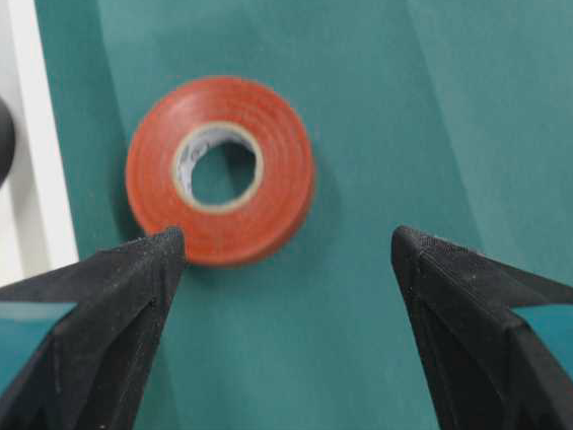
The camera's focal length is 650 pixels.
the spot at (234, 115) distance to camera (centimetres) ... 25.3
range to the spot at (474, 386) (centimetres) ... 11.7
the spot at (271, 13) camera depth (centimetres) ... 28.2
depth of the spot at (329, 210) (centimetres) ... 26.0
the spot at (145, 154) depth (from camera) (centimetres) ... 25.5
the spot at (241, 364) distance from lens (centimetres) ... 25.1
